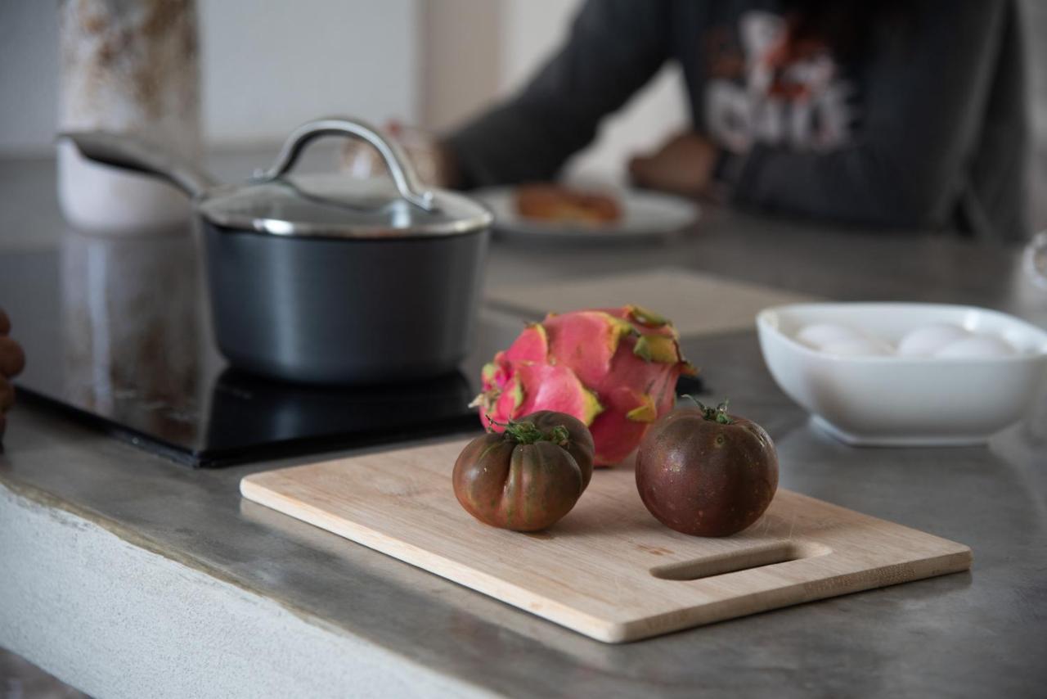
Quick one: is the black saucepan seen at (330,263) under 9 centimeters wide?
No
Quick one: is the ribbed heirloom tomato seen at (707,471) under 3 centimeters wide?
No
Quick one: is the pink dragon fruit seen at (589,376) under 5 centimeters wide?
No
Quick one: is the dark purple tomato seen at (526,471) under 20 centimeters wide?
Yes
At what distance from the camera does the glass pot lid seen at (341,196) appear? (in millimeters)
1276
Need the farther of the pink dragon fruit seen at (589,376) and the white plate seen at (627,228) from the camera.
white plate
